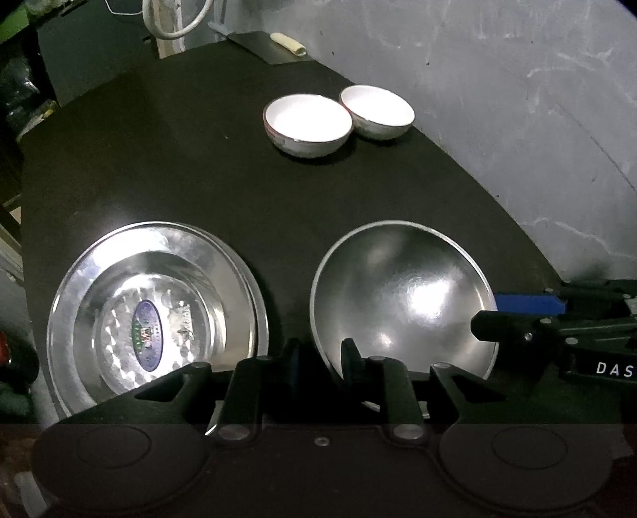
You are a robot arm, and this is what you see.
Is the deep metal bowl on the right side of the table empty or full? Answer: Empty
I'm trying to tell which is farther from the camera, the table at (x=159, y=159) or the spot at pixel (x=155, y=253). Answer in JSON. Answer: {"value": "table at (x=159, y=159)"}
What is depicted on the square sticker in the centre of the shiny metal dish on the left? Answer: The sticker in the centre of the metal dish is oval, not square.
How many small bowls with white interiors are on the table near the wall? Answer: Two bowls
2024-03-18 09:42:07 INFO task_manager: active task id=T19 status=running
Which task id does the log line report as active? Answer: T19
